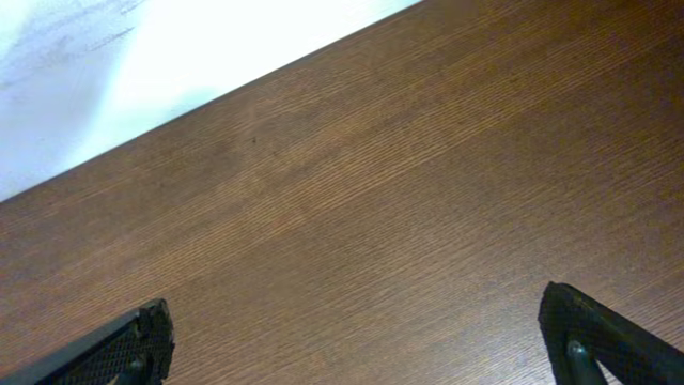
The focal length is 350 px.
1. What distance is the spot at pixel (159,117) from the camera at?
Around 0.326 m
2. Distance between the spot at pixel (399,311) and the spot at pixel (531,32) please
Around 0.292 m
3. Quick sanity check: the spot at pixel (142,288) more than 0.2 m out from the camera? Write 1 for yes and 0 for no.
1
4. depth of the spot at pixel (143,173)
Around 0.329 m
5. Check whether the distance from the camera to the spot at pixel (531,32) is below 0.19 m. Write 1 for yes and 0 for no.
0
